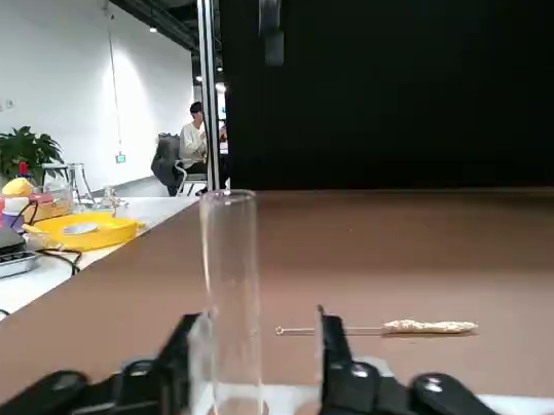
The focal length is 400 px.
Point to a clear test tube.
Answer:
(228, 305)

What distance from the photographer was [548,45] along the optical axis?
1150 mm

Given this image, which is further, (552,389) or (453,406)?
(552,389)

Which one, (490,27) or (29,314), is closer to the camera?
(29,314)

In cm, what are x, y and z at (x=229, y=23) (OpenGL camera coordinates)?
(-15.0, 58.7, -125.8)

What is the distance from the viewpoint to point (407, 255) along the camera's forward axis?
618mm

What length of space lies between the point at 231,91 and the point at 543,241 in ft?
3.22

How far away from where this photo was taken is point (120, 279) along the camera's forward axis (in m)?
0.56

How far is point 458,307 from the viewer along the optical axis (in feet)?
1.43

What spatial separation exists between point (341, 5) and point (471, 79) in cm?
45.7

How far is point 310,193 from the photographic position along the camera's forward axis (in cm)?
125.0

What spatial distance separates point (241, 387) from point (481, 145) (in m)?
1.30

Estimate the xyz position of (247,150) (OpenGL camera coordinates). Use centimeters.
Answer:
(-10.0, 19.2, -134.3)

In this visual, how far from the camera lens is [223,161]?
4.432 ft

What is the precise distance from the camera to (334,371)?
109 mm

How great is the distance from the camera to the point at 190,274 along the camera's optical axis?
1.878 feet

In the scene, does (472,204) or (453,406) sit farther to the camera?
(472,204)

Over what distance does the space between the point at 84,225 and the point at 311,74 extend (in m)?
0.82
